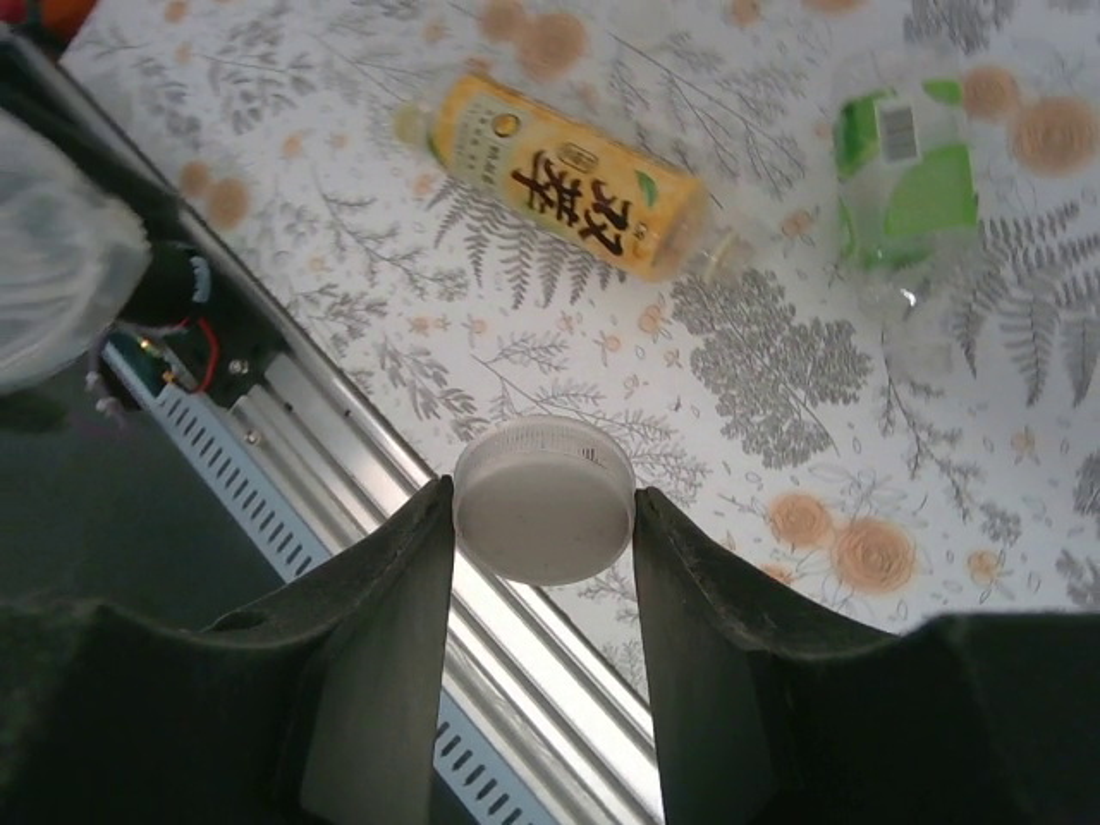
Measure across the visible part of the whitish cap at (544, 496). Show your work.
Actual span ≈ 3.8 cm
Opposite edges: (544, 416), (544, 585)
Span in pixels = 585 - 416 = 169 px
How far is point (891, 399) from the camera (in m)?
0.362
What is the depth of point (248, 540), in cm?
48.1
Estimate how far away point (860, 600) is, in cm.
36.0
